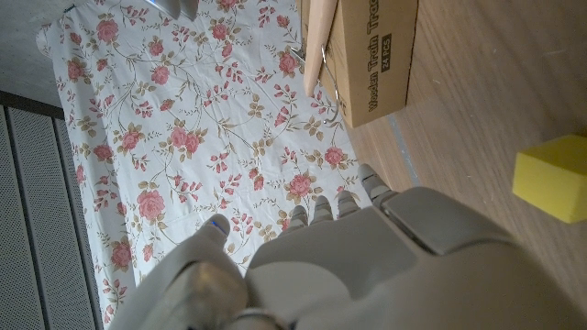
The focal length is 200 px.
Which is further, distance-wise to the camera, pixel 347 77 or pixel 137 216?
pixel 137 216

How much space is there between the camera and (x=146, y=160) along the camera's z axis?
62.9 centimetres

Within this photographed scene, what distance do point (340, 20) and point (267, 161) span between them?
17.03 inches

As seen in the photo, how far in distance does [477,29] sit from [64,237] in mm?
1786

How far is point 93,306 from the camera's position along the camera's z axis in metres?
1.18

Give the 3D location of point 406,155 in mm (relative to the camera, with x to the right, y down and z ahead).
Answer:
(160, -18, 278)

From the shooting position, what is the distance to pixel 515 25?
0.11m

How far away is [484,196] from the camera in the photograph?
0.567 ft

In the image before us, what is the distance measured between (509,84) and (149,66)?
847mm

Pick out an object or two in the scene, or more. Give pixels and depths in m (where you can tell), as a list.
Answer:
- box (372, 55): 0.194 m
- yellow cube (553, 176)

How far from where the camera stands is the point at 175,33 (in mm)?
671

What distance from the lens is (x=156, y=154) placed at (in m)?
0.63

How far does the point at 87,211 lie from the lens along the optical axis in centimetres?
63.4

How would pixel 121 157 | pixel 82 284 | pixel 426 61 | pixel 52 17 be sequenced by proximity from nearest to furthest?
pixel 426 61 < pixel 121 157 < pixel 52 17 < pixel 82 284

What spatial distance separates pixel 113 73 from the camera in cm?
68.3

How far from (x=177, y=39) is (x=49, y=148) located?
1.25m

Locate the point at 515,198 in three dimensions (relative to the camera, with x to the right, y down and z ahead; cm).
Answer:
(16.2, 1.9, 14.6)
